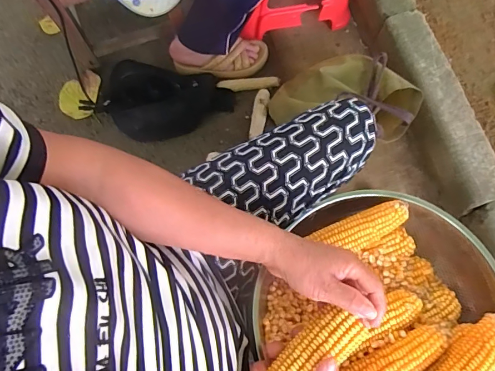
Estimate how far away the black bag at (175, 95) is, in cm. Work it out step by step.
Edges: (107, 86), (233, 111)
Actual size ~ 31.4 cm
Apparent size = sqrt((233 - 107)**2 + (111 - 86)**2) = 128 px
Focal length ~ 390 px
Depth = focal length * actual size / apparent size = 390 * 31.4 / 128 = 95.7 cm
